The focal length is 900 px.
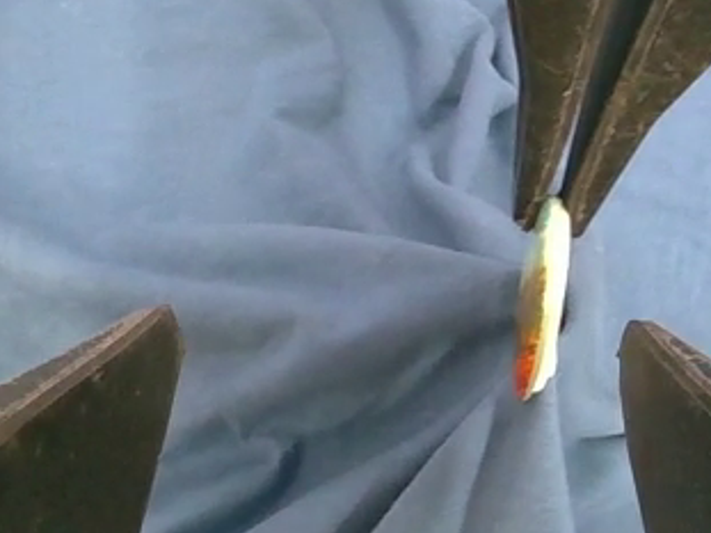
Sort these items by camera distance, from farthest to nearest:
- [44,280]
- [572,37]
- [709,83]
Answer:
[709,83] → [44,280] → [572,37]

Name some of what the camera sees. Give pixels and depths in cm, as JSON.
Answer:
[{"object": "brooch", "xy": [542, 296], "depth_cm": 17.1}, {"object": "garment", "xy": [46, 21], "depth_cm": 32.1}]

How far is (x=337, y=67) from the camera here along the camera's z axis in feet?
1.086

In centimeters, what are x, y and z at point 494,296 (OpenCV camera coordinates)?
(3.4, 0.7, 21.4)

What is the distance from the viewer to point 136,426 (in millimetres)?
134

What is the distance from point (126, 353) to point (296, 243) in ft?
0.410

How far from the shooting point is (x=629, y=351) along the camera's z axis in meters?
0.141

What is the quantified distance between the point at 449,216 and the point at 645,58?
186 mm

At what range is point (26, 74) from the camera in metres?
0.315

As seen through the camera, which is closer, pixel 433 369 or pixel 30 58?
pixel 433 369

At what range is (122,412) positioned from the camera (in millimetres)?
128

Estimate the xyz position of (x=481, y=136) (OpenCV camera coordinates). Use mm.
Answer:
(48, -49, 333)

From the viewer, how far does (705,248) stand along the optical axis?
1.109ft

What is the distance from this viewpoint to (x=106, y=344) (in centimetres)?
12.8

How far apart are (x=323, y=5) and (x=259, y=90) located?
0.043 meters

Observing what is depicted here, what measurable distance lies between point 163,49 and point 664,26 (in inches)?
8.96

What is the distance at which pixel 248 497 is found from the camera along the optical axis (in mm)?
263

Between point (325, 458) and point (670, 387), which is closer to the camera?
point (670, 387)
